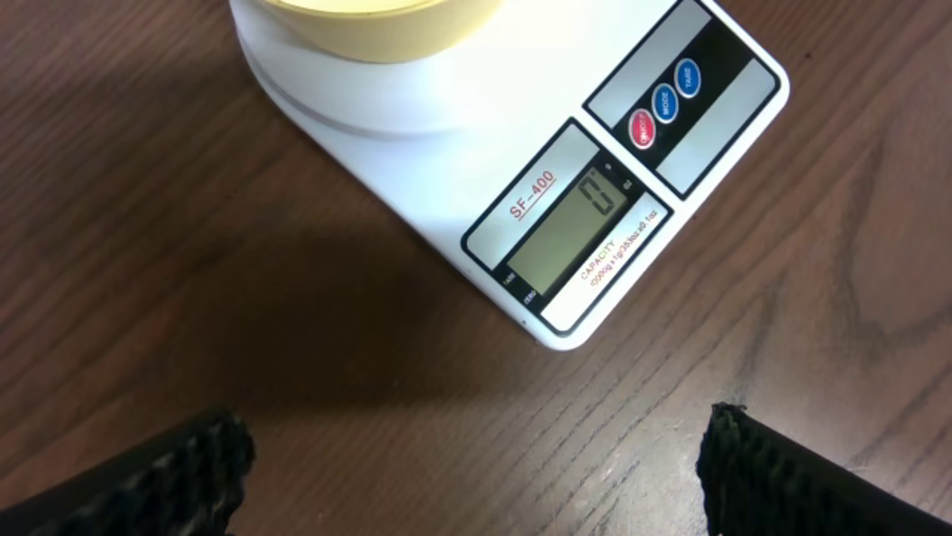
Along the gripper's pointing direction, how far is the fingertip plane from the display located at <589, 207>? 10.8 centimeters
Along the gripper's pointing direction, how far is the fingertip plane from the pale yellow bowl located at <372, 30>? 8.2 centimeters
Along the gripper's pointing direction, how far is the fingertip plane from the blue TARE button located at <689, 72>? 13.8 centimeters
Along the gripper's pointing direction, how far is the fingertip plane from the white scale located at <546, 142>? 11.9 centimeters
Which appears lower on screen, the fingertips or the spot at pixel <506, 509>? the spot at pixel <506, 509>
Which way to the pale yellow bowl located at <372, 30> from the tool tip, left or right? left
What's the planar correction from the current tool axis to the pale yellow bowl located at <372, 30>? left by 3.0 centimeters, up by 7.2 centimeters
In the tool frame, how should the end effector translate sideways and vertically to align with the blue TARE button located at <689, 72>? right by 8.5 centimeters, up by 5.7 centimeters
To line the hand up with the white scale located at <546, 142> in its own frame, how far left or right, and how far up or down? right by 2.7 centimeters, up by 3.3 centimeters
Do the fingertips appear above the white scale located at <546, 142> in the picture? no
